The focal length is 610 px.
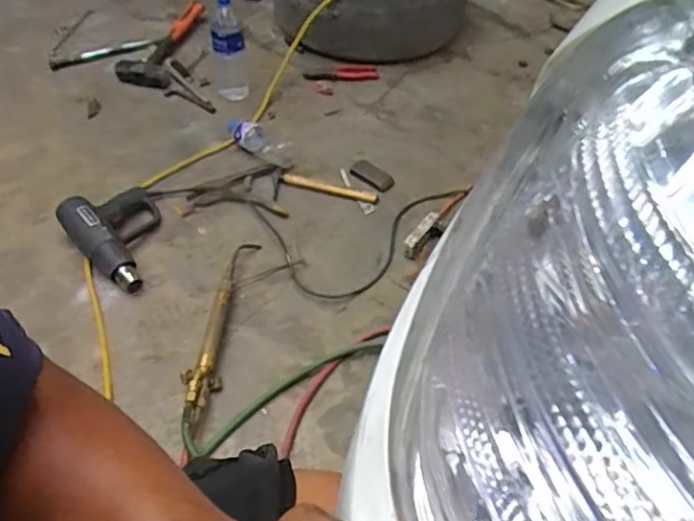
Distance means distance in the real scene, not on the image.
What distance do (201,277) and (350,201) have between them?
351 millimetres

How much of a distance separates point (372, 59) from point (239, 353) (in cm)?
97.0

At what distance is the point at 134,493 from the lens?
12.14 inches

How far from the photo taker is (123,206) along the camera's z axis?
4.131 ft

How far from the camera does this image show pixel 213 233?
3.977 feet

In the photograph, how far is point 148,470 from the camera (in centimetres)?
32.0

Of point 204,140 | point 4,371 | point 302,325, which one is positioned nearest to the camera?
point 4,371

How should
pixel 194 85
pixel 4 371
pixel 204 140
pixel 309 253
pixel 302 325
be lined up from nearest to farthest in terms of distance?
pixel 4 371, pixel 302 325, pixel 309 253, pixel 204 140, pixel 194 85

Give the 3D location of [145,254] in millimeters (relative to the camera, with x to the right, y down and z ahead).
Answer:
(-377, -12, 1167)

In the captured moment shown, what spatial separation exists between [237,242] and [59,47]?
2.916 feet

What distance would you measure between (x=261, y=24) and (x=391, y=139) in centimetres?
59.2

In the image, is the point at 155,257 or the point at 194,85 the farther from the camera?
the point at 194,85

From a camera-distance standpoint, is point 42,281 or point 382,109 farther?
point 382,109

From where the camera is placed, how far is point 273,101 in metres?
1.54

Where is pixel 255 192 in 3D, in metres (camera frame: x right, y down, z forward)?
(-0.194, -0.143, 1.303)

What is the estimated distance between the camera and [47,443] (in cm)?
32.2

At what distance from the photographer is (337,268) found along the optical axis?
3.768ft

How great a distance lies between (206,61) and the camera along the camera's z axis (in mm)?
1576

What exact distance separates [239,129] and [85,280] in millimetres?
469

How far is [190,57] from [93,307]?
778 mm

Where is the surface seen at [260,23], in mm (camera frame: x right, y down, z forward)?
(-247, -680, 1770)

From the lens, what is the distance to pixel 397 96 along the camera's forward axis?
165.4 centimetres

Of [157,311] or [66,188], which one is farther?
[66,188]
